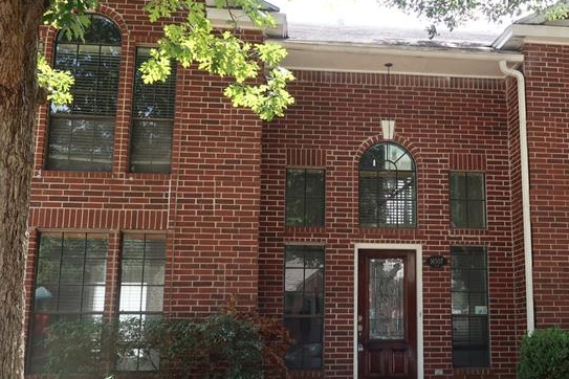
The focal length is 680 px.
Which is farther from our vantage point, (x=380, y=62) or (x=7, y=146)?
(x=380, y=62)

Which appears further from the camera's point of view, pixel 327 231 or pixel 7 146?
pixel 327 231

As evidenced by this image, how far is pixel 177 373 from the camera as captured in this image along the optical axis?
30.3 feet

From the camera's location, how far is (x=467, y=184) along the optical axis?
35.6ft

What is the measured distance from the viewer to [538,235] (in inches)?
384

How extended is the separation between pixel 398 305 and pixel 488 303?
1433 mm

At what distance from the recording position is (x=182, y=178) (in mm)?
10006

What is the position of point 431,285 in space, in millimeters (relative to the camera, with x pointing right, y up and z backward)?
(2303, -1507, -10415)

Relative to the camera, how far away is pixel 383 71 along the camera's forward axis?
1094 cm

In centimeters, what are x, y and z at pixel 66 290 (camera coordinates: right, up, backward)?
(-297, -140, -989)

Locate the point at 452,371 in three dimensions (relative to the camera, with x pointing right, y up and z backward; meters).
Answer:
(2.58, -2.81, -10.20)

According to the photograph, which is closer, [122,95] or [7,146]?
[7,146]

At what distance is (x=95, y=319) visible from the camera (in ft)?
31.9

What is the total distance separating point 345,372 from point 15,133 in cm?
631

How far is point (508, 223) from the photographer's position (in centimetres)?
1064

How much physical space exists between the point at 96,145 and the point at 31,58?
14.4 ft

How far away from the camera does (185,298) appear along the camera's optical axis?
9.73 metres

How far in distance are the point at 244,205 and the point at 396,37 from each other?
4.24 metres

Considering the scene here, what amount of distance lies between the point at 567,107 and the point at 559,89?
0.31 m

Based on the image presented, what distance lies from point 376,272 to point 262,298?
1.84 m

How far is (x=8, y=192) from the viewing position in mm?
5561
